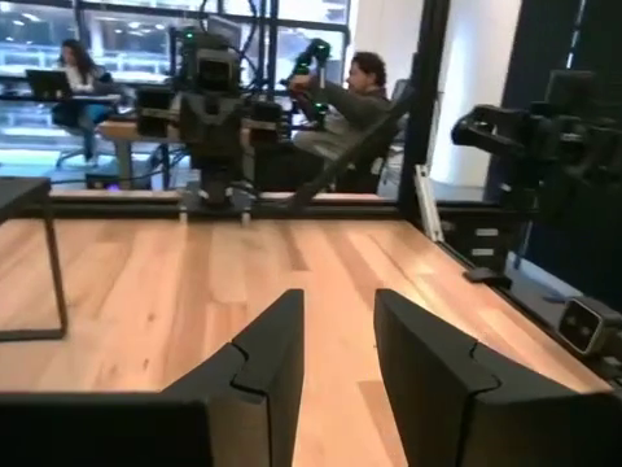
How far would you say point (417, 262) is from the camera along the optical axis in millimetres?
622

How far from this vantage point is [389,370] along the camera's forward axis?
92 mm

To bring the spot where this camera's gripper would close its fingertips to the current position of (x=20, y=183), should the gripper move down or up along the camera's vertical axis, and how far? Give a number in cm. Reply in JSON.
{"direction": "up", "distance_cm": 6.0}

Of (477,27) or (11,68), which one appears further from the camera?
(11,68)

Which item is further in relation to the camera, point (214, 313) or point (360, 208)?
point (360, 208)

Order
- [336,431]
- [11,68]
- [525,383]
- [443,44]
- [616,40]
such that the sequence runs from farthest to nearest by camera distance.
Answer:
[11,68] > [616,40] > [443,44] > [336,431] > [525,383]

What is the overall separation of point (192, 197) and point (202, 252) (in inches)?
7.57

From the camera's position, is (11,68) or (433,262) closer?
(433,262)

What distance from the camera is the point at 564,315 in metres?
0.432

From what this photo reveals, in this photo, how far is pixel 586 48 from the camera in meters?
2.334

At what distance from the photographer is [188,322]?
431 mm

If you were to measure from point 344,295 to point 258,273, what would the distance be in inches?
4.66

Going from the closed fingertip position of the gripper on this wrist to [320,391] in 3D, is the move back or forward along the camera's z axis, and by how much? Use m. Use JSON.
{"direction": "forward", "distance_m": 0.241}

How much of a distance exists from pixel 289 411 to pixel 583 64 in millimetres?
2909

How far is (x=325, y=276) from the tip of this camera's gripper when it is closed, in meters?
0.450

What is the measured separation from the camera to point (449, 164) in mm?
3807

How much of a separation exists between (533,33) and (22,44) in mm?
4110

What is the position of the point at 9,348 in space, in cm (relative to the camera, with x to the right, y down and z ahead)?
(-27.2, 10.3, 36.9)

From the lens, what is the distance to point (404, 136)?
768 mm

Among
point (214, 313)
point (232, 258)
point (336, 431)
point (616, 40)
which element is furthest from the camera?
point (616, 40)

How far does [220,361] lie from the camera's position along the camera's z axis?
67 millimetres

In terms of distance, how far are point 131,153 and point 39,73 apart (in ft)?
7.679

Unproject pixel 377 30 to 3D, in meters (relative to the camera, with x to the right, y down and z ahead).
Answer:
(0.611, -1.864, 3.872)

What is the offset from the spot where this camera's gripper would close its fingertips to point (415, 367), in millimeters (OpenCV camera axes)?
(11, 5, -31)

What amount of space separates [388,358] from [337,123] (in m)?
2.103

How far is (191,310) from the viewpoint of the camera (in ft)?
1.487

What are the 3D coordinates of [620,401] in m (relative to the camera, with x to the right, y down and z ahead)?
(0.026, 0.014, 0.036)
